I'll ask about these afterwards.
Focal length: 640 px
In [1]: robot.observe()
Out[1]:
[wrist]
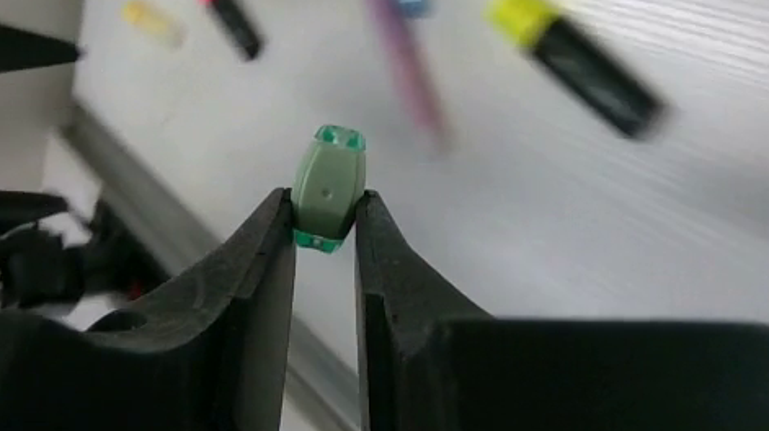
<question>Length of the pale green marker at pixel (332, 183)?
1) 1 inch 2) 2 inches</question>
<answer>1) 1 inch</answer>
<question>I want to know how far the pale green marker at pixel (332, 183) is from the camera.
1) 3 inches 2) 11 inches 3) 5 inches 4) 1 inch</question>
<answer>3) 5 inches</answer>
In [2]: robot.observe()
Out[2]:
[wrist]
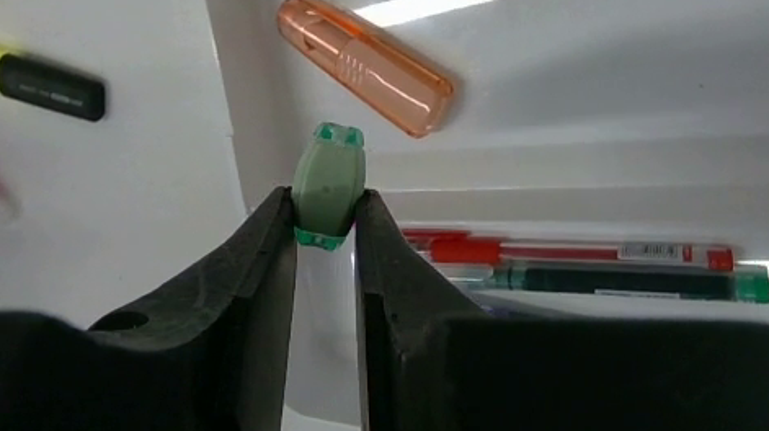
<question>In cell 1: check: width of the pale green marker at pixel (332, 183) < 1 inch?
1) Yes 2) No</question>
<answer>1) Yes</answer>
